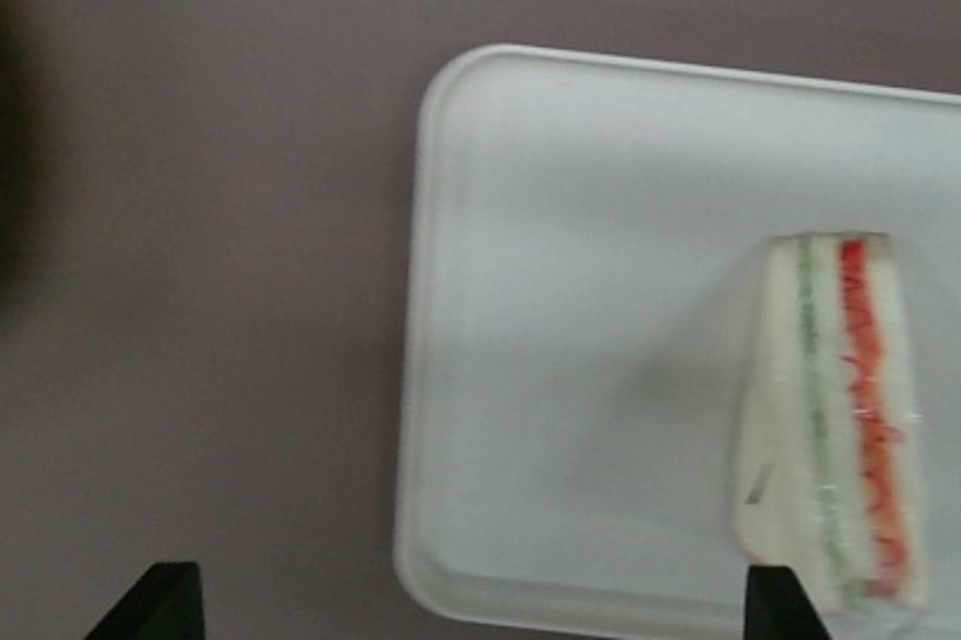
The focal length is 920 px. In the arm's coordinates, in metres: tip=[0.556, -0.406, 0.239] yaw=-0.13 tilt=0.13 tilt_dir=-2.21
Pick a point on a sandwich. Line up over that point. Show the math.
Sandwich: at (841, 423)
Spot straight below the gripper: (551, 253)
Gap right in the picture ~ 0.108 m
Gap up in the picture ~ -0.046 m
Picture right, in the arm's axes = (cos(yaw), sin(yaw)) = (cos(-0.13), sin(-0.13)) = (0.992, -0.130)
Picture up, in the arm's axes = (-sin(yaw), cos(yaw)) = (0.130, 0.992)
Move = gap right * picture right + gap up * picture up = 0.108 * (0.992, -0.130) + (-0.046) * (0.130, 0.992) = (0.101, -0.060) m
Target = tip + move = (0.556, -0.406) + (0.101, -0.060) = (0.657, -0.466) m
Length of the move = sqrt(0.101**2 + (-0.060)**2) = 0.117 m
Lined up before the move (within 0.02 m)? 0.117 >= 0.02, so no
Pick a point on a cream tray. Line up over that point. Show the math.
Cream tray: at (592, 316)
Spot straight below the gripper: (551, 253)
Gap right in the picture ~ 0.017 m
Gap up in the picture ~ -0.028 m
Picture right, in the arm's axes = (cos(yaw), sin(yaw)) = (cos(-0.13), sin(-0.13)) = (0.992, -0.130)
Picture up, in the arm's axes = (-sin(yaw), cos(yaw)) = (0.130, 0.992)
Move = gap right * picture right + gap up * picture up = 0.017 * (0.992, -0.130) + (-0.028) * (0.130, 0.992) = (0.013, -0.030) m
Target = tip + move = (0.556, -0.406) + (0.013, -0.030) = (0.569, -0.436) m
Length of the move = sqrt(0.013**2 + (-0.030)**2) = 0.033 m
Lined up before the move (within 0.02 m)? 0.033 >= 0.02, so no
